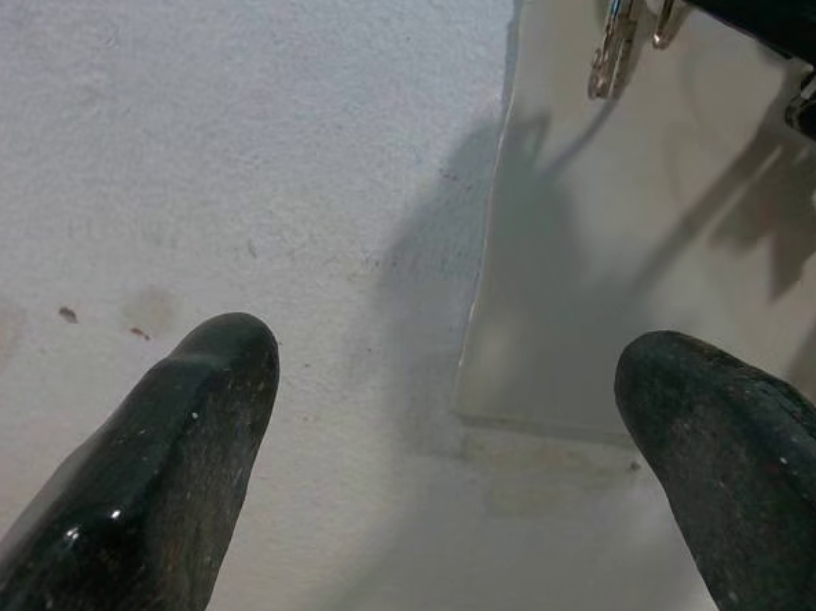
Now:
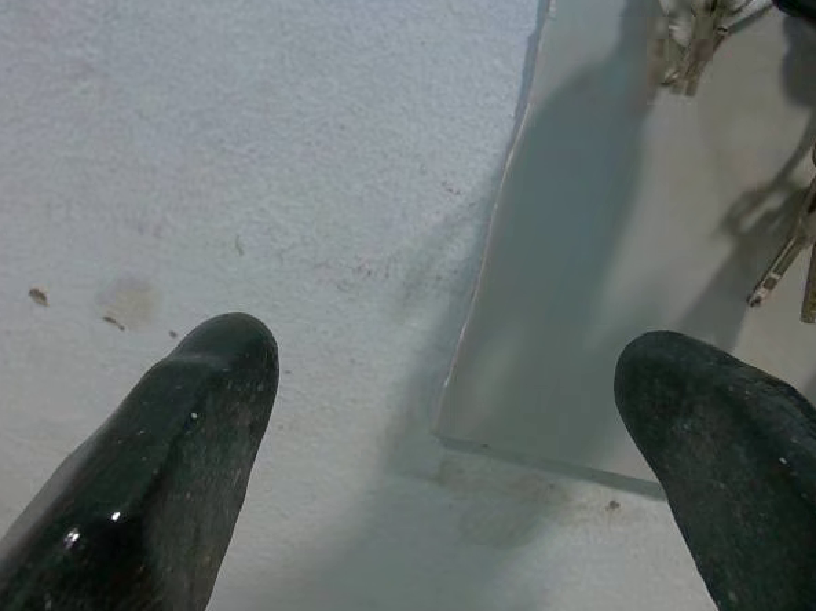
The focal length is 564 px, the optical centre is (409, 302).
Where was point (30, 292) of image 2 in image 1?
[61, 311]
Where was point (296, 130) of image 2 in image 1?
[295, 133]
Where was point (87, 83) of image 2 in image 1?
[96, 108]
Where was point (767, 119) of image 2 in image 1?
[746, 78]
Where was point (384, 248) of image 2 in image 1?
[389, 238]
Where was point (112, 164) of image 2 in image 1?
[125, 182]
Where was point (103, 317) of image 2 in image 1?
[130, 329]
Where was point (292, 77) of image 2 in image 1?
[287, 83]
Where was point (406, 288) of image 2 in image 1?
[414, 274]
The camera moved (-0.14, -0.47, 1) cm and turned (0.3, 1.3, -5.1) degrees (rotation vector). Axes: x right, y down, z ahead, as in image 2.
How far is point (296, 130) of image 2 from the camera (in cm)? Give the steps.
Match in image 1: (295, 133)
Lens distortion: small
With the camera's turn undone = (295, 133) rotated by (-0.3, -1.3, 5.1) degrees = (297, 125)
Parallax in y = 125 − 130 = -5 px, too small to triangulate
Estimated depth ≈ 21.2 cm
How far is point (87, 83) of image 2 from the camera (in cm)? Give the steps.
Match in image 1: (96, 108)
Lens distortion: small
With the camera's turn undone = (96, 108) rotated by (-0.3, -1.3, 5.1) degrees = (98, 81)
Parallax in x = 98 − 87 = 11 px
Pixels from centre = 98 − 409 = -311 px
Depth = (focal length × move right − pixels from centre × move ahead) ÷ parallax = (564 × (-0.14) − (-311) × 1) ÷ 11 = (-78.96 − (-311)) ÷ 11 = 232.04 ÷ 11 = 21.1 cm
